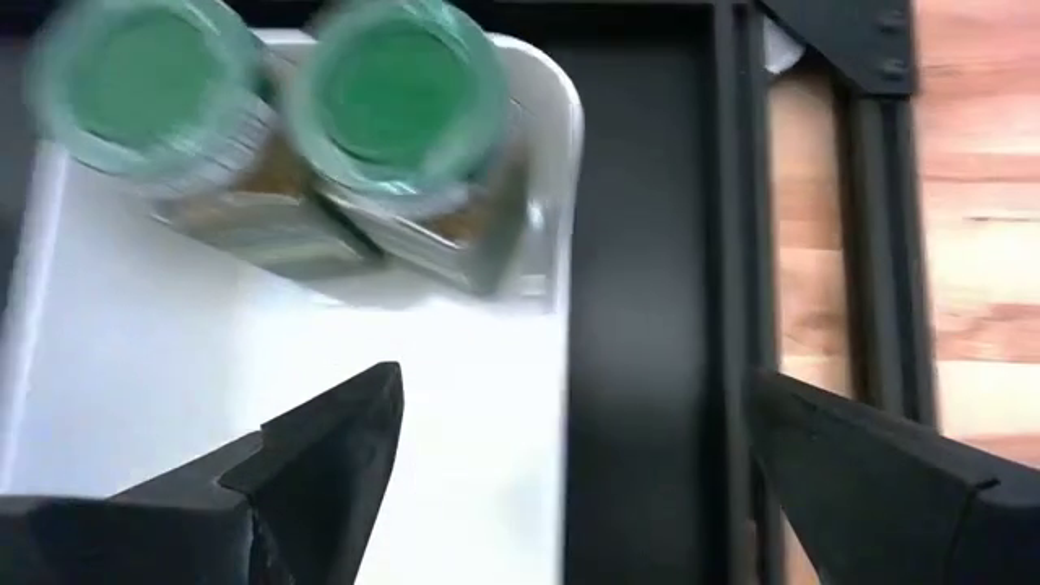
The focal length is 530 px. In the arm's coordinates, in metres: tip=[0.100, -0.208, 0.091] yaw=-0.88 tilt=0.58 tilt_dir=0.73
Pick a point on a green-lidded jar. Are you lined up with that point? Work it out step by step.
Green-lidded jar: pixel (402, 114)
Going straight down, the gripper lands at: (561, 397)
Gap right in the image ≈ -0.036 m
Gap up in the image ≈ 0.053 m
Image right, in the arm's axes = (cos(yaw), sin(yaw)) = (cos(-0.88), sin(-0.88)) = (0.637, -0.771)
Image up, in the arm's axes = (-sin(yaw), cos(yaw)) = (0.771, 0.637)
Move = gap right × image right + gap up × image up = -0.036 × (0.637, -0.771) + 0.053 × (0.771, 0.637) = (0.018, 0.062) m
New position = tip + move = (0.100, -0.208) + (0.018, 0.062) = (0.118, -0.146) m
Length of the move = √(0.018² + 0.062²) = 0.065 m
Lined up (within 0.02 m)? 0.065 ≥ 0.02, so no
